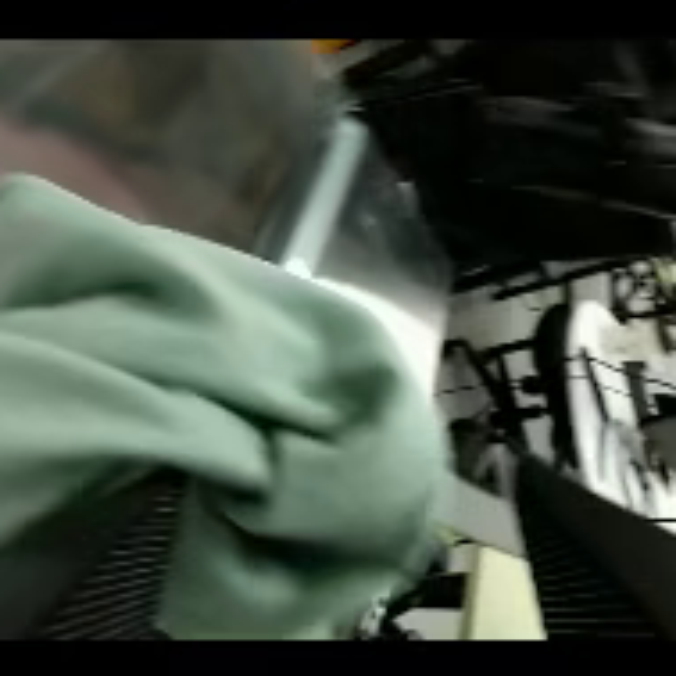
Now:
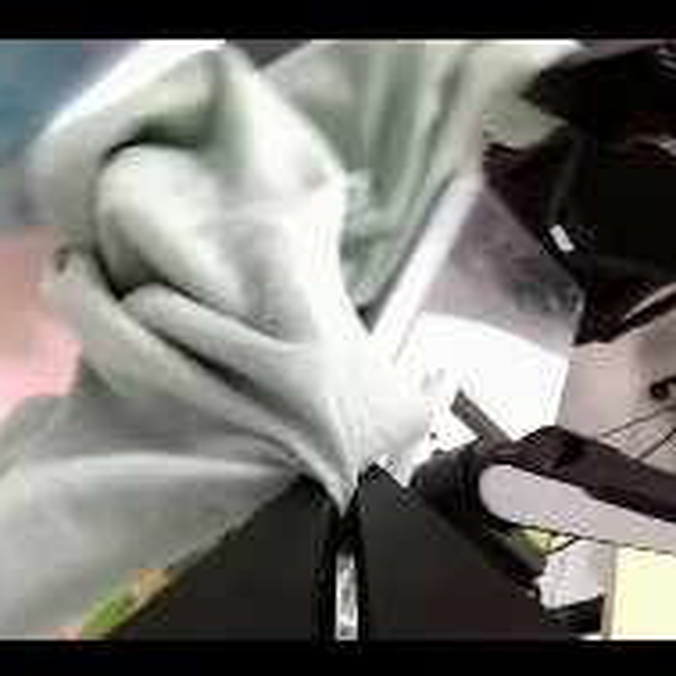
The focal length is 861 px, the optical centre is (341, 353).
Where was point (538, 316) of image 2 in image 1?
[422, 289]
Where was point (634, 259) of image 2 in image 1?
[481, 231]
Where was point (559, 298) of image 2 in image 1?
[434, 269]
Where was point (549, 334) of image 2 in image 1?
[425, 307]
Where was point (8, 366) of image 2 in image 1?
out of view
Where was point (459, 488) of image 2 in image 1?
hidden
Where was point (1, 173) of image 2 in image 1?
out of view
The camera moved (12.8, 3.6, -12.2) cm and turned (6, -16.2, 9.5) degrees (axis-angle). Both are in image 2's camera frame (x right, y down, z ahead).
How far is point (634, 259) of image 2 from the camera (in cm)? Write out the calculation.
In image 1: (481, 231)
Lens distortion: small
Without the rotation = (481, 231) rotated by (-6, 16.2, -9.5) degrees = (729, 271)
Disparity in x = 729 - 634 = 95 px
Pixels from centre = 729 - 341 = 388 px
Depth = (focal length · move right - pixels from centre · move ahead) / disparity = (861 · 12.8 - 388 · (-12.2)) / 95 = (11020.8 - (-4733.6)) / 95 = 15754.4 / 95 = 165.8 cm
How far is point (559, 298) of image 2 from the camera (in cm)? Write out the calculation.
In image 1: (434, 269)
Lens distortion: small
Without the rotation = (434, 269) rotated by (-6, 16.2, -9.5) degrees = (684, 321)
Disparity in x = 684 - 559 = 125 px
Pixels from centre = 684 - 341 = 343 px
Depth = (focal length · move right - pixels from centre · move ahead) / disparity = (861 · 12.8 - 343 · (-12.2)) / 125 = (11020.8 - (-4184.6)) / 125 = 15205.4 / 125 = 121.6 cm
